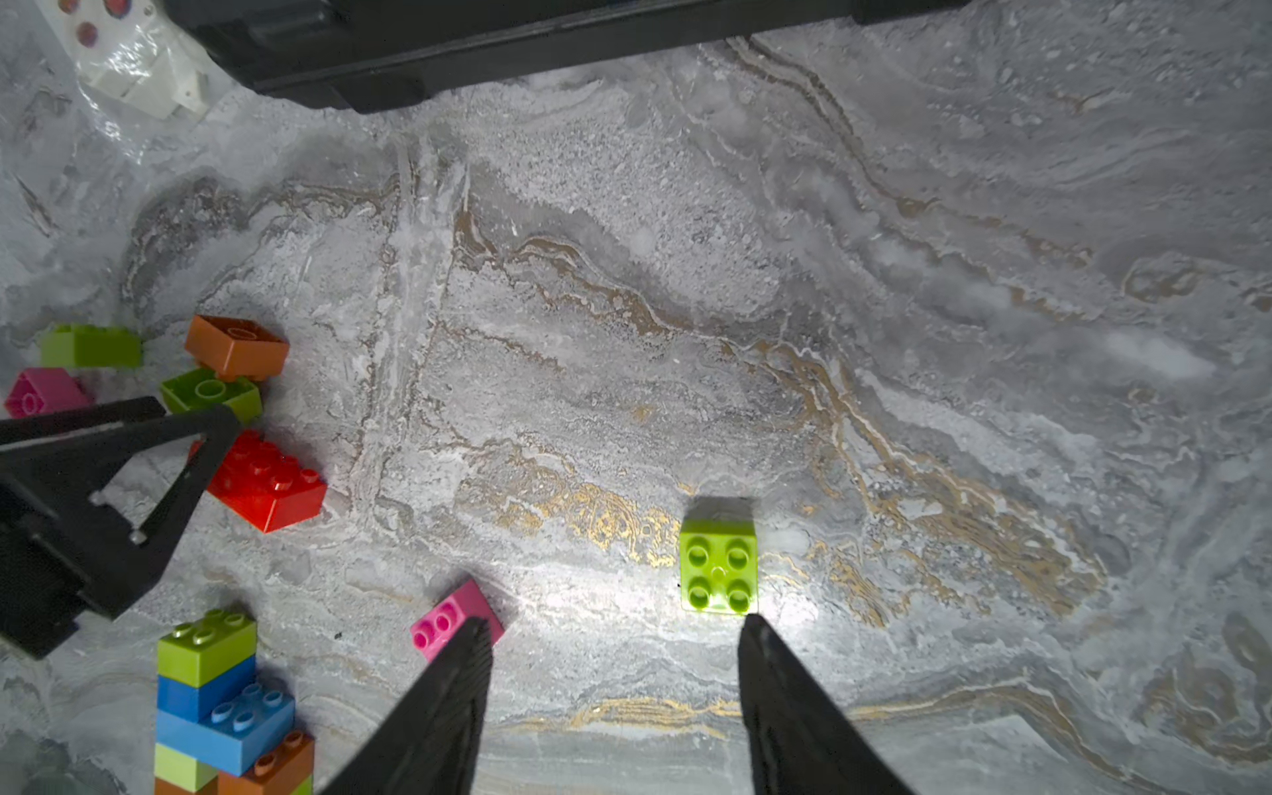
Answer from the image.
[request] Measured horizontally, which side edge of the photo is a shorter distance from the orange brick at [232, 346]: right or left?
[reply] left
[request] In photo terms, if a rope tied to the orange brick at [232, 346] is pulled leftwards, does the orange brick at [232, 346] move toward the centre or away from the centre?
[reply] away from the centre
